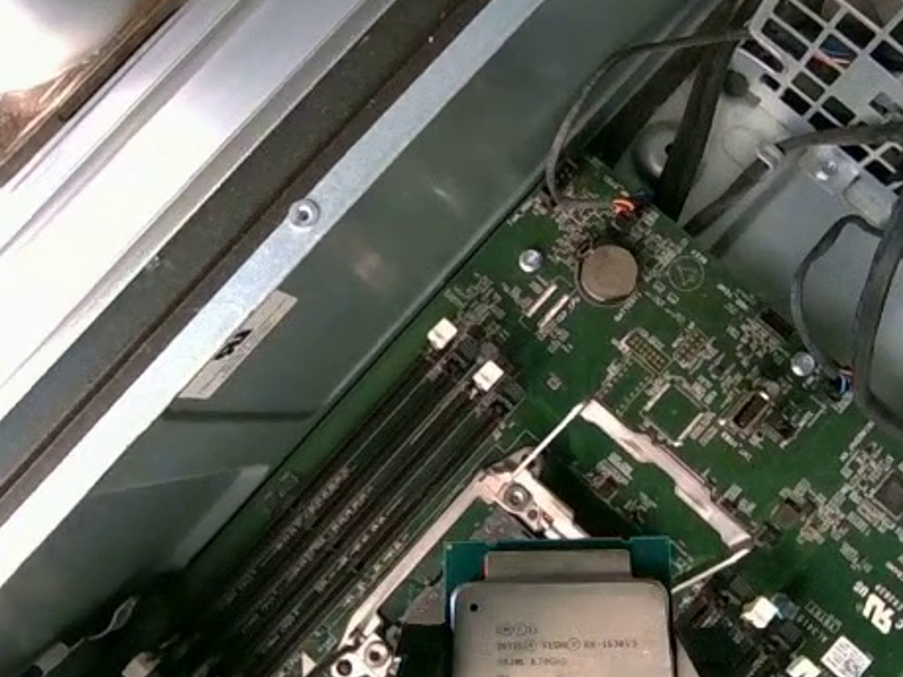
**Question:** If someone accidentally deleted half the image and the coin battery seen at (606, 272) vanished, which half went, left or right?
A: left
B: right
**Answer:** B

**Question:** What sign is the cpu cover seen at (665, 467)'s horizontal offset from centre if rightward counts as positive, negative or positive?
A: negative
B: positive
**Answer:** B

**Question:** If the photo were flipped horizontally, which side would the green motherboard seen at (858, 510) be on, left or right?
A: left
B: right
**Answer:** A

